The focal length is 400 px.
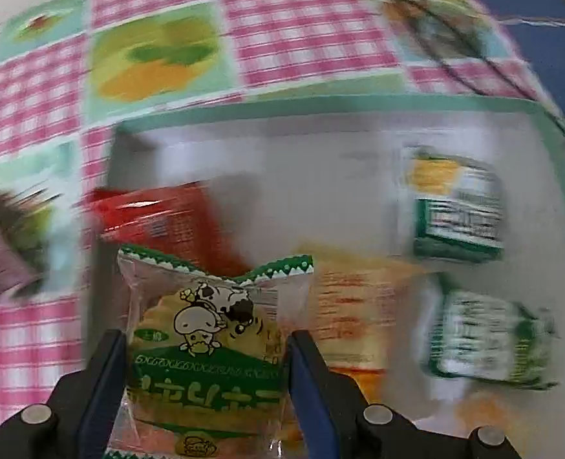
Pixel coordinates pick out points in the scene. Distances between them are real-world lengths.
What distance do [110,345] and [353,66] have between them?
253mm

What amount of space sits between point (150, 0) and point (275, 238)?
26.3cm

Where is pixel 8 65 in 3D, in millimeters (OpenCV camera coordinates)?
(-256, -163, 292)

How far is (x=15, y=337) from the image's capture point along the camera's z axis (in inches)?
7.80

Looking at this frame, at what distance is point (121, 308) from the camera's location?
0.653 feet

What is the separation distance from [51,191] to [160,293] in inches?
7.07

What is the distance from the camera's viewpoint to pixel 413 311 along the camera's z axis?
0.668 feet

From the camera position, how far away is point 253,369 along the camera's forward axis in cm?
10.9

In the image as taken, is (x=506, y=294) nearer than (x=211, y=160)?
Yes

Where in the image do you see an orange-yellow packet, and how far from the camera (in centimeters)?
(357, 302), 16.4 centimeters

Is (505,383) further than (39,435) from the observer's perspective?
Yes

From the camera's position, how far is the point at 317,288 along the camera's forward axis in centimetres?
17.2

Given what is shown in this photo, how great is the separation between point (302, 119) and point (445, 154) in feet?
0.317

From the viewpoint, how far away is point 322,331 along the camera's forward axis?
0.532 feet

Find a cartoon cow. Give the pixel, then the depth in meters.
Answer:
(201, 321), 0.110 meters

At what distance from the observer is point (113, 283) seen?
0.197m

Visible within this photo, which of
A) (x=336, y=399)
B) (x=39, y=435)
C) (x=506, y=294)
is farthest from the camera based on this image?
(x=506, y=294)

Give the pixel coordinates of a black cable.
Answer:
(441,24)

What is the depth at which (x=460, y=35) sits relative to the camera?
29.0 centimetres

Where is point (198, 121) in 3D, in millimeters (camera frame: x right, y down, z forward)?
(-50, -67, 236)
